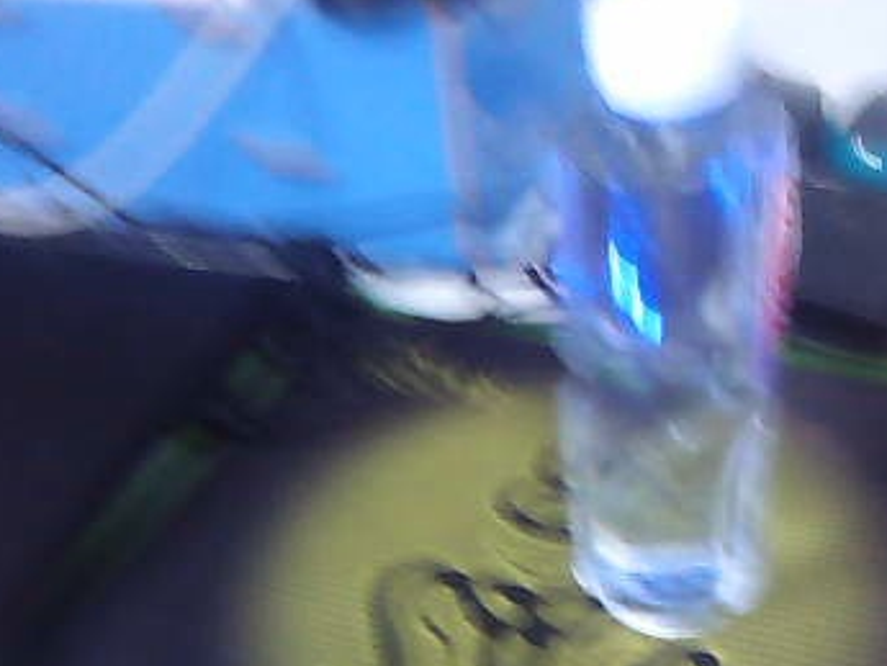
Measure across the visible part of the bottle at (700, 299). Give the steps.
Actual span ~ 5.6 cm
Edge pixels: (564, 299), (785, 299)
Span in the image = 785 - 564 = 221 px
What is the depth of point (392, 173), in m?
0.500
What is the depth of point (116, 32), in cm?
51.6
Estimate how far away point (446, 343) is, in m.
0.486
